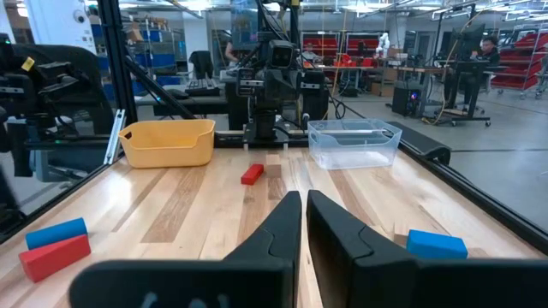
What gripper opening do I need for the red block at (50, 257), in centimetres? 3.1 cm
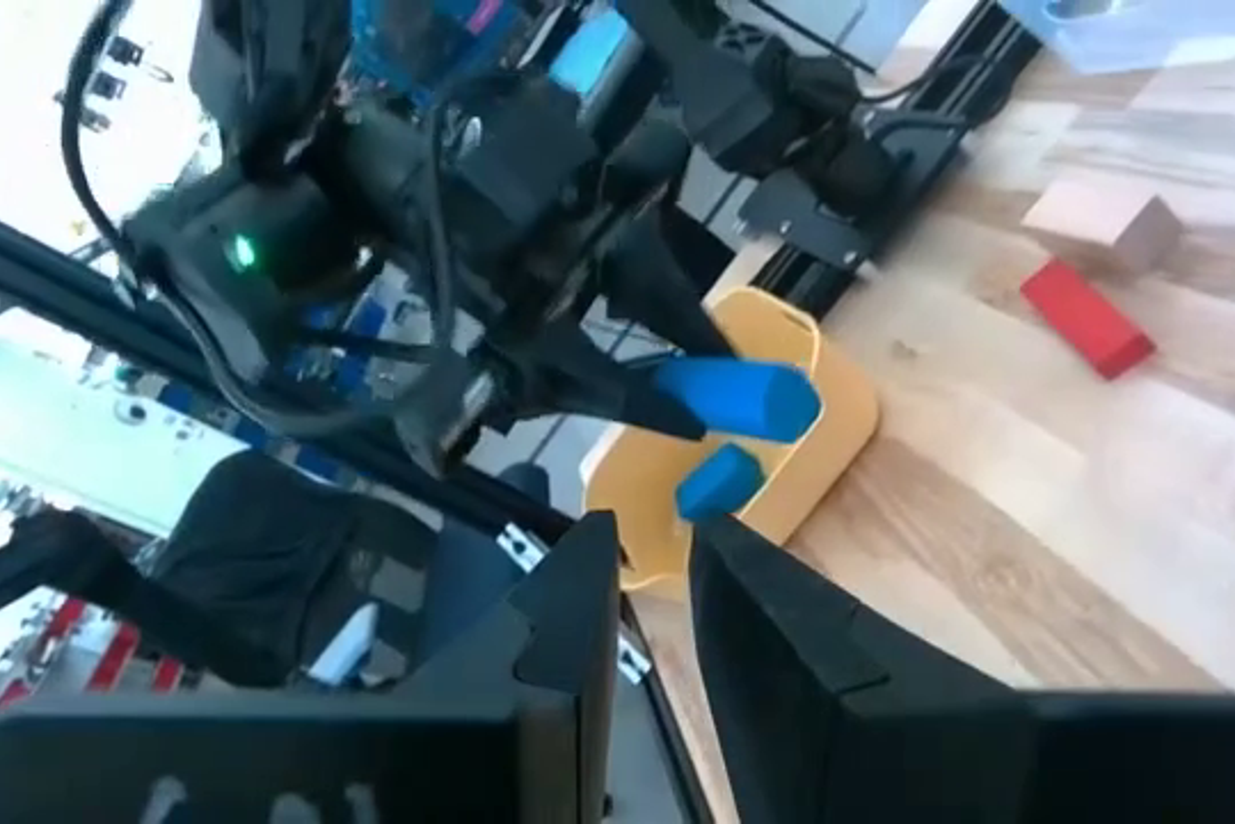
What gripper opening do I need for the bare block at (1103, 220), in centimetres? 4.2 cm
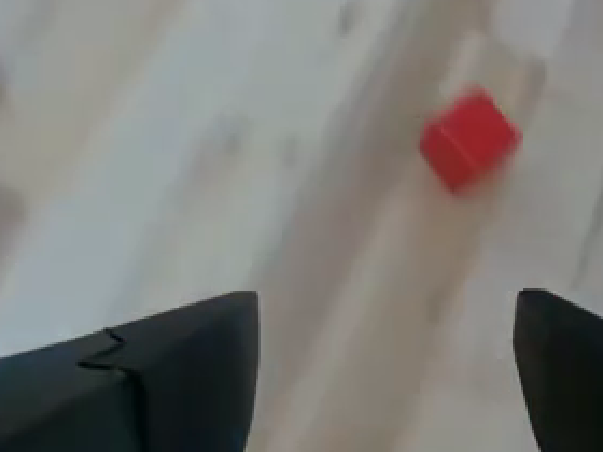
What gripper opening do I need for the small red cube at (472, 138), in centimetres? 3.8 cm
